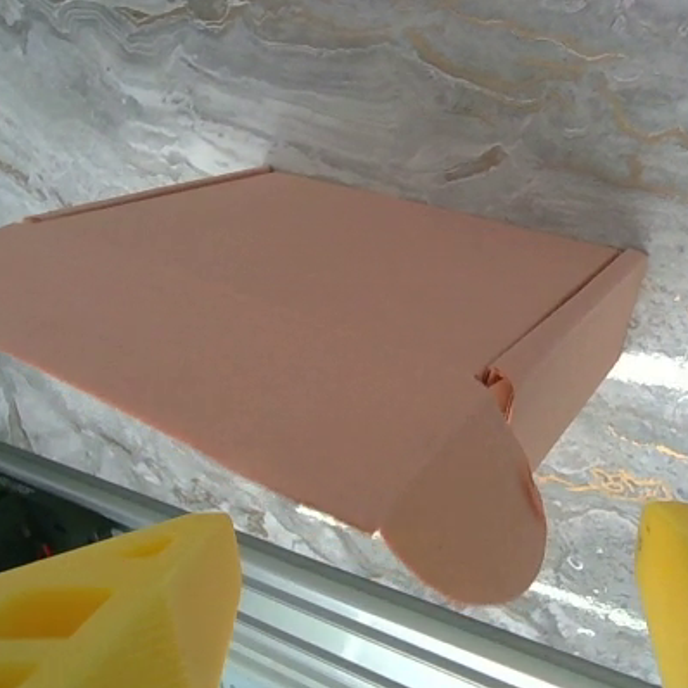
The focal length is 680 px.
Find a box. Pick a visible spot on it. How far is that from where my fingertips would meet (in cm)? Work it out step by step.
Where the fingertips would meet: at (436, 539), depth ≈ 9.3 cm
Box: at (287, 336), depth ≈ 13.9 cm
Ahead = object depth − fingertip depth = 13.9 − 9.3 = 4.6 cm
Right of the fingertips ≈ -3.0 cm
Down from the fingertips ≈ -2.5 cm
Straight-line distance = √(ahead² + right² + down²) = √(4.6² + (-3.0)² + (-2.5)²) = 6.0 cm
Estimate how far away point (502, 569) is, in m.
0.114
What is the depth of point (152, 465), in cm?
38.5
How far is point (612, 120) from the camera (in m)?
0.199
